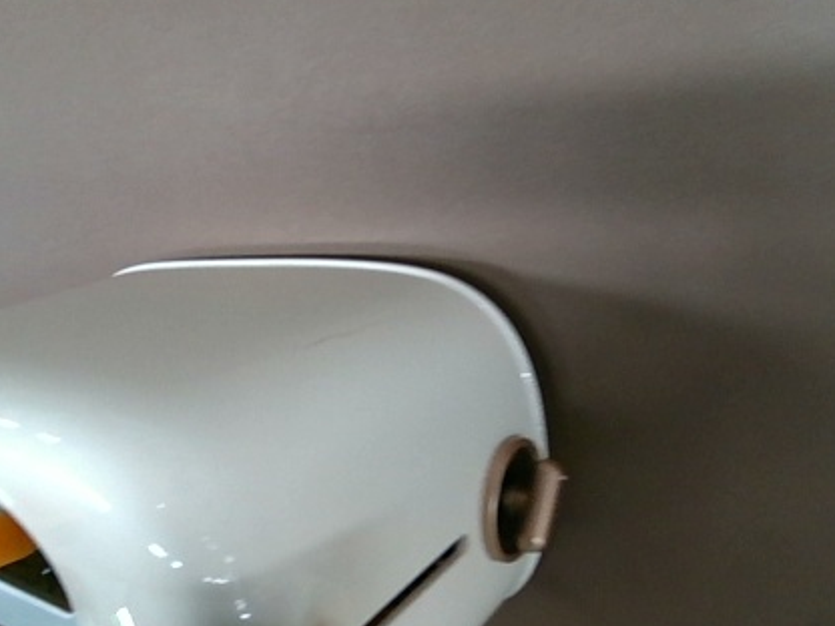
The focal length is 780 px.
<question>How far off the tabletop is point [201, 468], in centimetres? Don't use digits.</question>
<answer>Fourteen centimetres.</answer>
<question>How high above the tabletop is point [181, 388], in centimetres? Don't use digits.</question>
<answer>Thirteen centimetres.</answer>
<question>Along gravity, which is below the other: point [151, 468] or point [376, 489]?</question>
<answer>Point [376, 489].</answer>
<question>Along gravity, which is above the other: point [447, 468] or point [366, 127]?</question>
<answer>Point [447, 468].</answer>
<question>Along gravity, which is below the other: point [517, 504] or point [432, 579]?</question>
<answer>Point [517, 504].</answer>
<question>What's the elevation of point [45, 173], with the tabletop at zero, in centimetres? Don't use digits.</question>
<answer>Zero centimetres.</answer>
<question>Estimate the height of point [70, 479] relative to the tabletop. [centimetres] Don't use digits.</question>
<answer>Sixteen centimetres.</answer>
